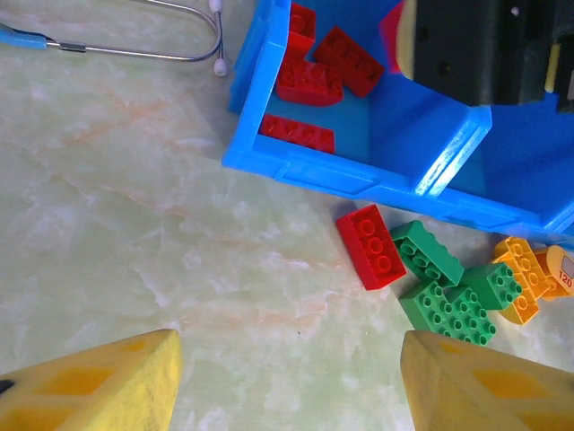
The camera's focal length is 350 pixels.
With y growing downward, would a filter keeping objects whose y is greater than the y of the studs-up green brick at column 425, row 256 keep the green lego at column 479, row 329? yes
If a robot mixed up left and right and fetched what it thought was the right one of the red lego at column 368, row 240 and the green lego at column 479, row 329 in this image, which would it bring, the green lego at column 479, row 329 or the red lego at column 368, row 240? the red lego
Gust hitting the studs-up green brick at column 425, row 256 on its outward-facing side: would it move left or right in the photo? left
If a zoomed-in crop is centered on the red lego at column 368, row 240 and I want it on the green lego at column 479, row 329 instead, which way do I slide the crop, left or right? right
